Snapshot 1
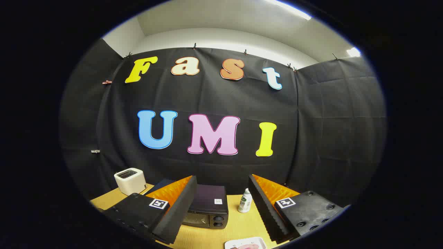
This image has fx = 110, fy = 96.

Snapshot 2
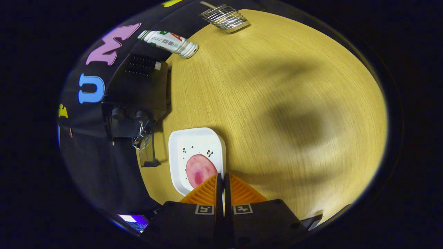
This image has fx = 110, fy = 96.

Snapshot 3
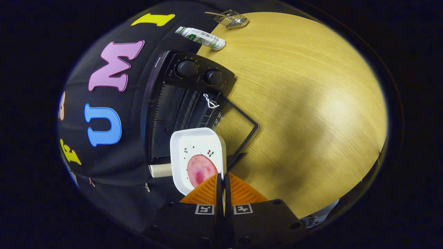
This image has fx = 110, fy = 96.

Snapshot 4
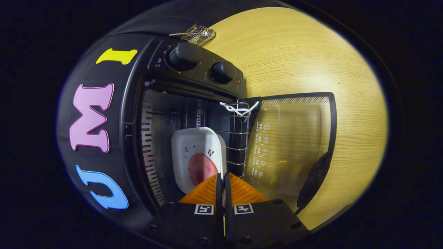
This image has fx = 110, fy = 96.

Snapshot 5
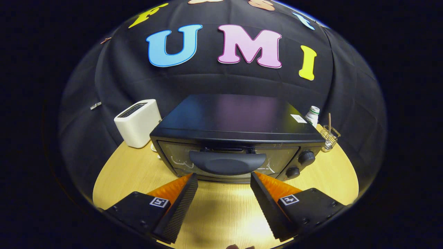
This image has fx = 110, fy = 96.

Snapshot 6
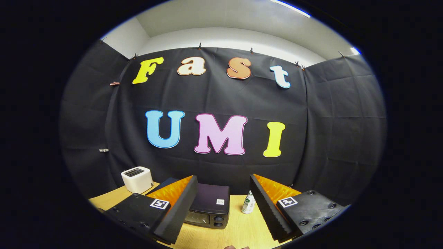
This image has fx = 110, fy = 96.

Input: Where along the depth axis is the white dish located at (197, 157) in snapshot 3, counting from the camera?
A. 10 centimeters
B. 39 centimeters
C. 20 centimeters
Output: C
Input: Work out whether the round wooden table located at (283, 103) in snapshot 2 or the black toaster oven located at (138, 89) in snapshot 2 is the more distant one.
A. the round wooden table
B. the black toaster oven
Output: B
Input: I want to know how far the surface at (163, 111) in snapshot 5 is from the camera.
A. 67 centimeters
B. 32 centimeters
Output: A
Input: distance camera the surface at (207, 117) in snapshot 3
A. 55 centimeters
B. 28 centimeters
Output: B
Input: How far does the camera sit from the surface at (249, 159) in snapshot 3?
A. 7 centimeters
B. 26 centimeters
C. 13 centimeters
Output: B
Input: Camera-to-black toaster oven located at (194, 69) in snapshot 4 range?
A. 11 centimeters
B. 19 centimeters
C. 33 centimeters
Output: A
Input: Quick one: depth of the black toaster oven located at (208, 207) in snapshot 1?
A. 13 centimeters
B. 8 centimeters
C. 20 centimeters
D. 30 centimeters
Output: D
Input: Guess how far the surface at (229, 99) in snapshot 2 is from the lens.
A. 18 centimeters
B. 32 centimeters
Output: A
